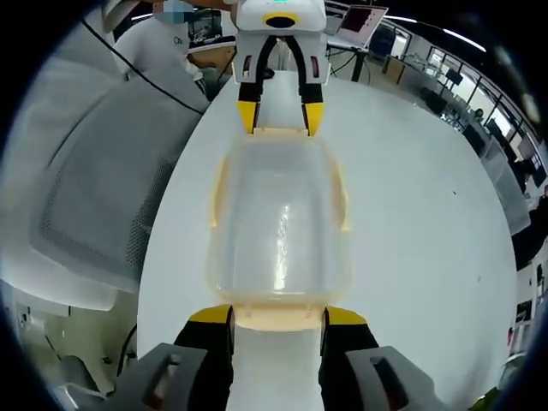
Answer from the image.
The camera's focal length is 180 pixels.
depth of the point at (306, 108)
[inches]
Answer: 6.7 in.
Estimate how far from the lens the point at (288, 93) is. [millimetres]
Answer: 376 mm.
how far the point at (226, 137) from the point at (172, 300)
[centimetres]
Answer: 26.9 cm.
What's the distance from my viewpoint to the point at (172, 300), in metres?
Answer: 0.170 m.
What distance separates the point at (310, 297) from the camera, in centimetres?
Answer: 18.0 cm.
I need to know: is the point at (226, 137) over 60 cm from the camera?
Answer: No.
